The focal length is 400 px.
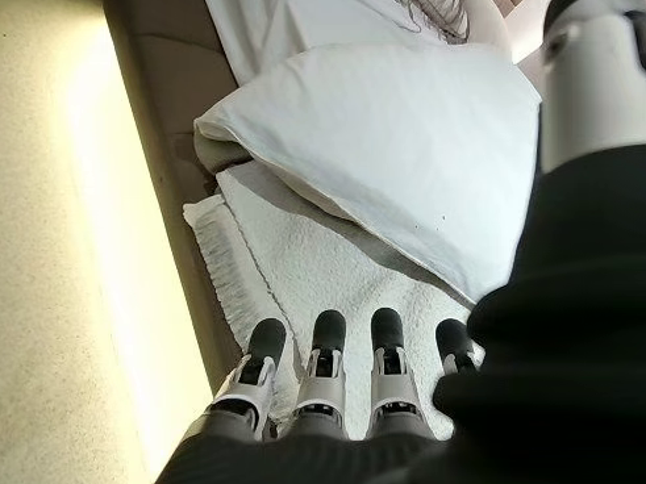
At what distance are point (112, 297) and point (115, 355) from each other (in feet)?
0.28

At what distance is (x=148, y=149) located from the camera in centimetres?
62.4

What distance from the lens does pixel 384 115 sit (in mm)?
534

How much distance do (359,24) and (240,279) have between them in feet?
2.00

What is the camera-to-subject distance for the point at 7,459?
502 mm

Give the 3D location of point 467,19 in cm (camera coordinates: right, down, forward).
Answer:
(53.8, -83.1, 141.9)

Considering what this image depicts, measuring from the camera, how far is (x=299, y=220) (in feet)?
1.67

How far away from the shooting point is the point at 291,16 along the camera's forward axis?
2.208ft

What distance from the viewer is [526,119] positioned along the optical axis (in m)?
0.85

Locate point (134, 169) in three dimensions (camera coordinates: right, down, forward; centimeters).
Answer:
(-32.5, -12.8, 71.5)

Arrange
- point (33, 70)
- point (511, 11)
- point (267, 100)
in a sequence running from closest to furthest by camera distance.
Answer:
1. point (267, 100)
2. point (33, 70)
3. point (511, 11)

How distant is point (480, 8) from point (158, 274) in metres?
1.57

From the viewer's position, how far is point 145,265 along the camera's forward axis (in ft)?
2.26

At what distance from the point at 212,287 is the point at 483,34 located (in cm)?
155.6

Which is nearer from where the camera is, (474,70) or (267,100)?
(267,100)

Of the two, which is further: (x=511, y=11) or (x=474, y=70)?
(x=511, y=11)

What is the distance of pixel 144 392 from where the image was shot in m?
0.63

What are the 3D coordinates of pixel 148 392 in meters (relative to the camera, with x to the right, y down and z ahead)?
(-0.259, 0.223, 0.630)

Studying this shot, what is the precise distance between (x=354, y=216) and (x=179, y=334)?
34.8 cm

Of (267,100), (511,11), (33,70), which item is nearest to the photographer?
(267,100)

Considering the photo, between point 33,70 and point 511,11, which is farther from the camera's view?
point 511,11

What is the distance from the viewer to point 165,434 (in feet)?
2.05

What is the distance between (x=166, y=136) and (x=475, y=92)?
549 millimetres
